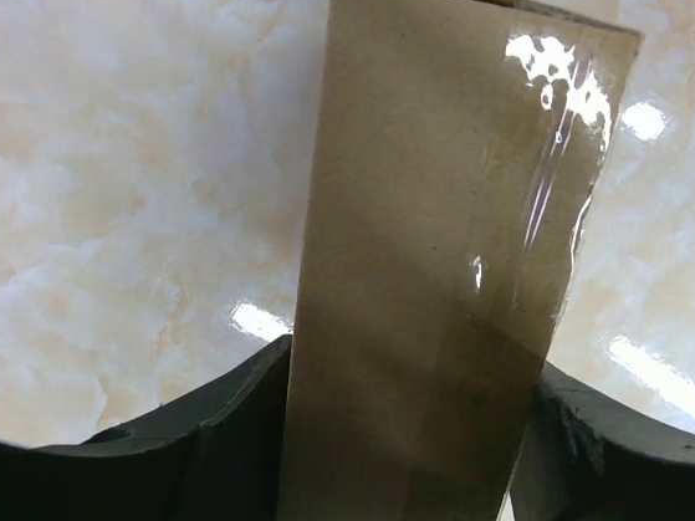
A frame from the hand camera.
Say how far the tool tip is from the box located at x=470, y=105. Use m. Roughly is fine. approx 0.09 meters
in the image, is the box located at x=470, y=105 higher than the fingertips yes
